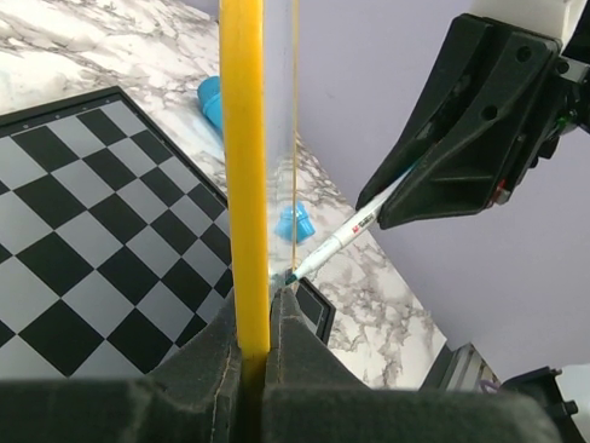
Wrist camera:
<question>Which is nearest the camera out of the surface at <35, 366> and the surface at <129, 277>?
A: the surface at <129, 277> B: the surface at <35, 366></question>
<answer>B</answer>
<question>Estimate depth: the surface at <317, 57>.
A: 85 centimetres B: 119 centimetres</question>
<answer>A</answer>
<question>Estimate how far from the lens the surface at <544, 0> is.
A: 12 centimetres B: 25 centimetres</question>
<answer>B</answer>
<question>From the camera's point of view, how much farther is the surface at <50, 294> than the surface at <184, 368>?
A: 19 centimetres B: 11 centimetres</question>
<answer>A</answer>
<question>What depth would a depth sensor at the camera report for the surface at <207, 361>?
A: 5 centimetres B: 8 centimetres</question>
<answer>B</answer>
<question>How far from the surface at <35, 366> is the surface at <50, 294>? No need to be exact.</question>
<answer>5 centimetres</answer>
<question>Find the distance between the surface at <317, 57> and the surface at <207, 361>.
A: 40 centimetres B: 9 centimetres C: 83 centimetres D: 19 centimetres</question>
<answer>C</answer>
